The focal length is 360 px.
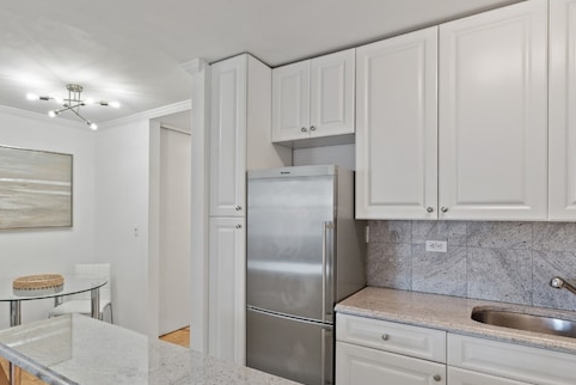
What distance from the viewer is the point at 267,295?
219 cm

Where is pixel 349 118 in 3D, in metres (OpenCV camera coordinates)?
(0.36, -0.44, 2.30)

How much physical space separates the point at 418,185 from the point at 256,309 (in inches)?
47.3

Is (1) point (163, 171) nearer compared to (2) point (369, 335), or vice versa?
(2) point (369, 335)

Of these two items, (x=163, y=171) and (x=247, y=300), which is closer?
(x=247, y=300)

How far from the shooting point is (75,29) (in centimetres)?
198

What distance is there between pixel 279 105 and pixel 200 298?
142cm

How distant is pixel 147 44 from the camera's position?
7.24 ft

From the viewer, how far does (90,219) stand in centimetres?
406

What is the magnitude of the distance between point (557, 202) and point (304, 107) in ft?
4.72

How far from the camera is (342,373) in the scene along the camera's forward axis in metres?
1.97

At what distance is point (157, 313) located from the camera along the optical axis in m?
3.64

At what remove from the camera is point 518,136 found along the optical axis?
1.92 meters

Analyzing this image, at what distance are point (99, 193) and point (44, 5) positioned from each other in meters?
2.70

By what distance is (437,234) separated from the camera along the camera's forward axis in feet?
7.76

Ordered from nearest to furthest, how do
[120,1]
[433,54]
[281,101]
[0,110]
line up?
[120,1]
[433,54]
[281,101]
[0,110]

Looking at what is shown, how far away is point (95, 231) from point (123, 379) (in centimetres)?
364

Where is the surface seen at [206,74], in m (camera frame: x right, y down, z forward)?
(-0.57, -0.80, 2.48)

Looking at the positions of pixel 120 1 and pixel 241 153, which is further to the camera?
pixel 241 153

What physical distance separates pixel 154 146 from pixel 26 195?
1.38 metres

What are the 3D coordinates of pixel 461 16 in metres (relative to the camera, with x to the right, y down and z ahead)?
(0.90, -0.92, 2.06)

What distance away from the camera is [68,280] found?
121 inches

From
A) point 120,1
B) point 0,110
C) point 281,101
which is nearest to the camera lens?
point 120,1
